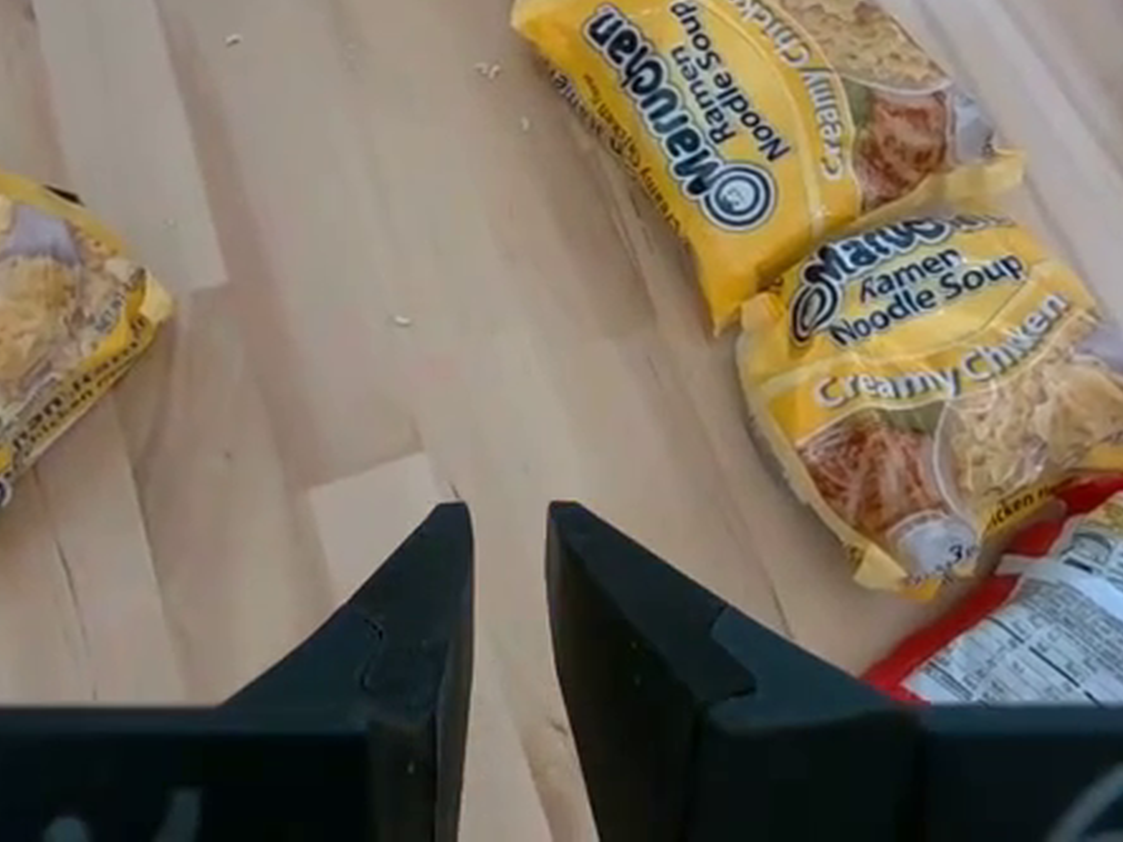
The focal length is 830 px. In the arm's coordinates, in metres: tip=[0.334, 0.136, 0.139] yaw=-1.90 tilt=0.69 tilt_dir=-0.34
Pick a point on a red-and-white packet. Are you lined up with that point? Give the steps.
Red-and-white packet: at (1106, 623)
Spot straight below the gripper: (468, 618)
Gap right in the image ≈ 0.175 m
Gap up in the image ≈ -0.002 m
Image right, in the arm's axes = (cos(yaw), sin(yaw)) = (cos(-1.90), sin(-1.90)) = (-0.323, -0.946)
Image up, in the arm's axes = (-sin(yaw), cos(yaw)) = (0.946, -0.323)
Move = gap right × image right + gap up × image up = 0.175 × (-0.323, -0.946) + (-0.002) × (0.946, -0.323) = (-0.058, -0.165) m
New position = tip + move = (0.334, 0.136) + (-0.058, -0.165) = (0.276, -0.029) m
Distance to move = √((-0.058)² + (-0.165)²) = 0.175 m
Lined up (within 0.02 m)? 0.175 ≥ 0.02, so no
